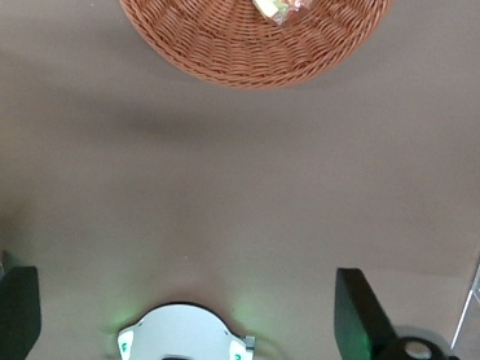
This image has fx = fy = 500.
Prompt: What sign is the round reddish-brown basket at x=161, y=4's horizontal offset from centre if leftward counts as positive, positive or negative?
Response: positive

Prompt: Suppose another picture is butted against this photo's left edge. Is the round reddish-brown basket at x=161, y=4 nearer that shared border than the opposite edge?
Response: yes

